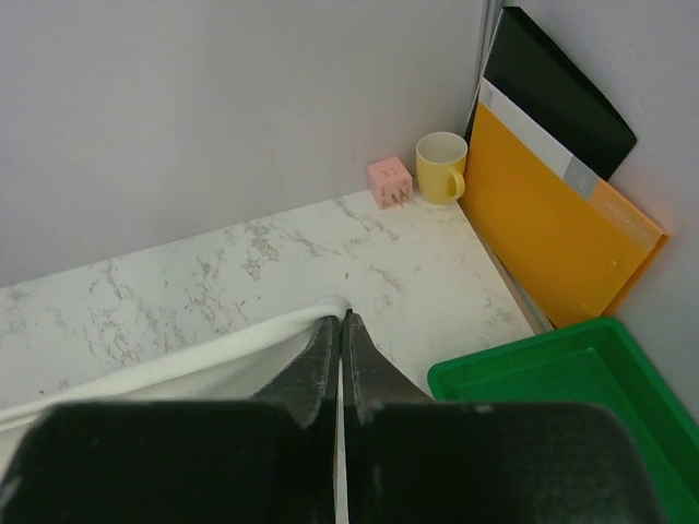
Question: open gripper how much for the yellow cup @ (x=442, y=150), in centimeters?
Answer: It's about 7.6 centimeters across.

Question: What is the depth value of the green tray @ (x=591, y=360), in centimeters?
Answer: 54.9 centimeters, roughly.

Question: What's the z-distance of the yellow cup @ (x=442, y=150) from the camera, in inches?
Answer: About 27.8 inches.

